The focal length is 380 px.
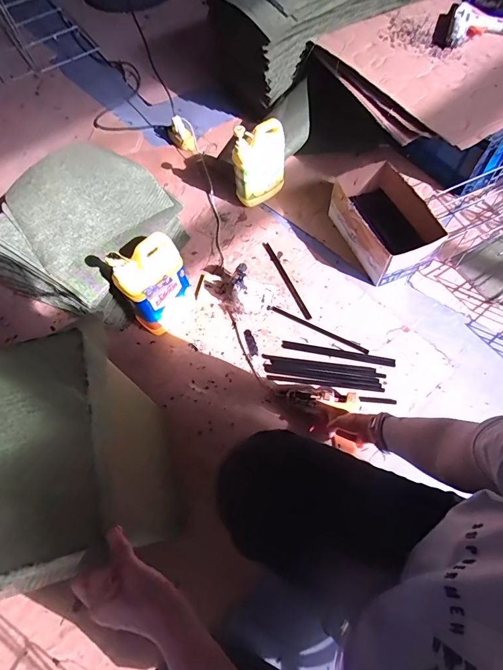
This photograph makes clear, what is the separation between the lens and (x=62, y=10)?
166.5cm

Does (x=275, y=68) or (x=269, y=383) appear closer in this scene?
(x=269, y=383)

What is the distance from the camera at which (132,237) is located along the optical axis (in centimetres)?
86.8

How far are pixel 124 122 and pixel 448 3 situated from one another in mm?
1102

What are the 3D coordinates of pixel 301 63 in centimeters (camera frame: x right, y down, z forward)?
(15.3, -82.6, 114.0)

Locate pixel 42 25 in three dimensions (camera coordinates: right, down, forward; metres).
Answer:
(-0.943, -1.401, 1.731)

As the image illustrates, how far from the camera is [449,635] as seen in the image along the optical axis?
0.882 ft

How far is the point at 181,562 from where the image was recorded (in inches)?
28.93

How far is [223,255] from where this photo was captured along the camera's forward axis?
1079 millimetres

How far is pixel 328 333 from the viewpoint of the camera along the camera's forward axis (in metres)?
0.952

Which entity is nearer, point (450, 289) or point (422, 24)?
point (450, 289)

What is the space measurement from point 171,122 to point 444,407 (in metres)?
1.195

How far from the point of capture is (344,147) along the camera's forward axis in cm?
124.7

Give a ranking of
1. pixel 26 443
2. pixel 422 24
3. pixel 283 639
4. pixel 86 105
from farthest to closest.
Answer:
pixel 86 105, pixel 422 24, pixel 283 639, pixel 26 443

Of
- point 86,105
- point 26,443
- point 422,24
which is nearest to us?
point 26,443

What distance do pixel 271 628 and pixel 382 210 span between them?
41.21 inches

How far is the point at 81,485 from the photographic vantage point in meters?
0.442

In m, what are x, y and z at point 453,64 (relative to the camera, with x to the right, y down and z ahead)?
(0.571, -0.766, 1.047)

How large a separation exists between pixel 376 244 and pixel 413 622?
0.776 metres

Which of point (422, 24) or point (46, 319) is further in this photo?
point (422, 24)

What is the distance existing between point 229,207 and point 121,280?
49.1 cm

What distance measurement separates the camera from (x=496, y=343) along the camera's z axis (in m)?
0.925

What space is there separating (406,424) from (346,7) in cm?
119.5
